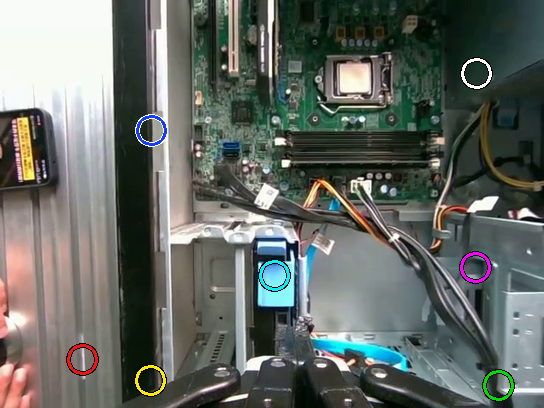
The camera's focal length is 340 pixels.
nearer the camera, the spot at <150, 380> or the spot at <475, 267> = spot at <150, 380>
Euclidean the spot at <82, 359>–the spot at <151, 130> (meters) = 0.311
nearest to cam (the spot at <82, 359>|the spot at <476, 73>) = spot at <476, 73>
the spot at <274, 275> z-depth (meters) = 0.196
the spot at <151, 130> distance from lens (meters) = 0.178
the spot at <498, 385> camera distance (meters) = 0.197
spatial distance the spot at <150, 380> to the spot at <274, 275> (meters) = 0.088
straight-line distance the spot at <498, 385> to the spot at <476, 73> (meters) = 0.242
